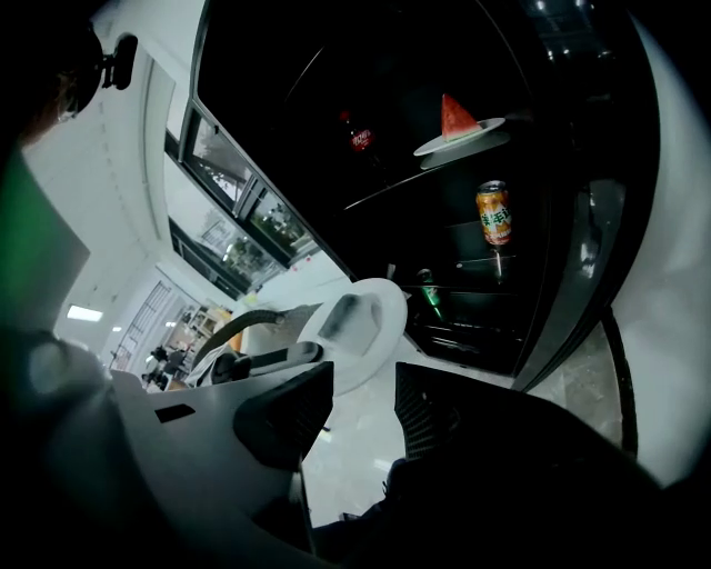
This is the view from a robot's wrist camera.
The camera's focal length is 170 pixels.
viewer distance to the plate at 359,326 - 17.1 centimeters.
farther one between the spot at pixel 223,247 and the bottle at 359,133 - The spot at pixel 223,247.
dist the can at 496,211 to the spot at pixel 288,238 - 151.7 centimeters.
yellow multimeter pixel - Not in view.
